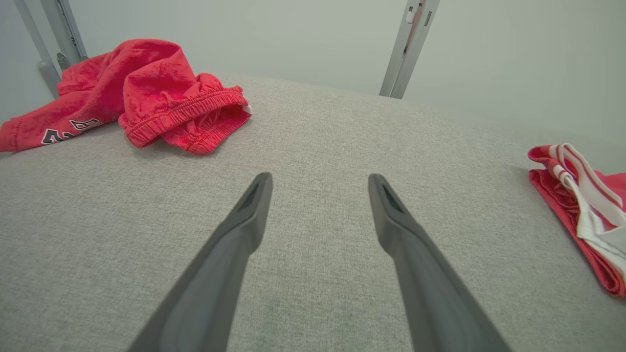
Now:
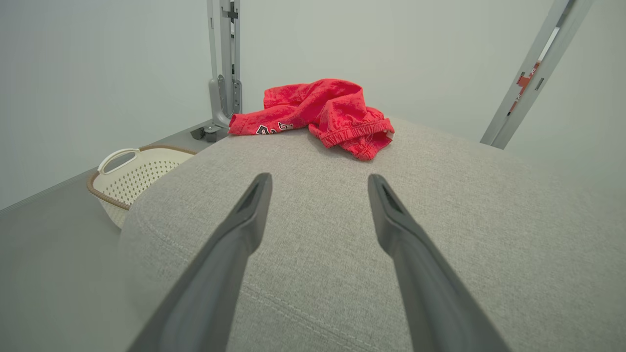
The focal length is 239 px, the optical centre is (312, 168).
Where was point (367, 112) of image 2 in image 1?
[195, 83]
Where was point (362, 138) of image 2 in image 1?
[190, 123]
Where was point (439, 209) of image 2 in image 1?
[301, 207]
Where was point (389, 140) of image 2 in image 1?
[247, 115]
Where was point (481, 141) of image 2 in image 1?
[380, 92]
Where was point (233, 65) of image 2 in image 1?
[72, 39]
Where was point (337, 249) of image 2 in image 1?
[126, 332]
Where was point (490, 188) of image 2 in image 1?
[371, 157]
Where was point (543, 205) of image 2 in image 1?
[430, 165]
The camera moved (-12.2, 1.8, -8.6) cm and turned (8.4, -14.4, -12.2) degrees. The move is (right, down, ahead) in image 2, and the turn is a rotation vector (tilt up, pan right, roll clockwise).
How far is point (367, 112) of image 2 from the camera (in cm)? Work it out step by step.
In image 1: (195, 83)
Lens distortion: small
With the camera's turn undone = (195, 83) rotated by (-8.4, 14.4, 12.2) degrees = (280, 111)
Disparity in x = 280 - 367 = -87 px
Pixels from centre = 280 - 312 = -32 px
Depth = (focal length * move right - pixels from centre * move ahead) / disparity = (239 * (-12.2) - (-32) * (-8.6)) / (-87) = (-2915.8 - 275.2) / (-87) = -3191 / (-87) = 36.7 cm
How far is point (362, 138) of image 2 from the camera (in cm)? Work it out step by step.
In image 1: (190, 123)
Lens distortion: small
With the camera's turn undone = (190, 123) rotated by (-8.4, 14.4, 12.2) degrees = (267, 145)
Disparity in x = 267 - 362 = -95 px
Pixels from centre = 267 - 312 = -45 px
Depth = (focal length * move right - pixels from centre * move ahead) / disparity = (239 * (-12.2) - (-45) * (-8.6)) / (-95) = (-2915.8 - 387) / (-95) = -3302.8 / (-95) = 34.8 cm
